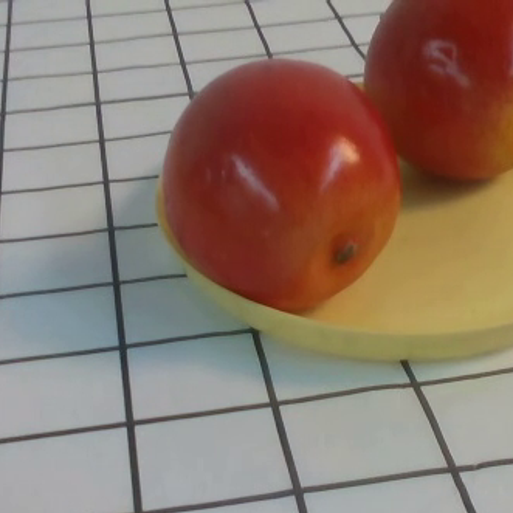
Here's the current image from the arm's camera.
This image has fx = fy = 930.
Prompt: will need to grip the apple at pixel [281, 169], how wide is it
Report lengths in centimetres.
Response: 7.6 centimetres wide.

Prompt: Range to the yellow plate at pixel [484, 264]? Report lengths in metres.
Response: Maybe 0.345 metres.

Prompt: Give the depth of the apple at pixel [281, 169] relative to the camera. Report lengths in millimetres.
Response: Roughly 279 millimetres from the viewpoint.

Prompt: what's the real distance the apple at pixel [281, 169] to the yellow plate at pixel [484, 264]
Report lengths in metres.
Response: Roughly 0.104 metres.

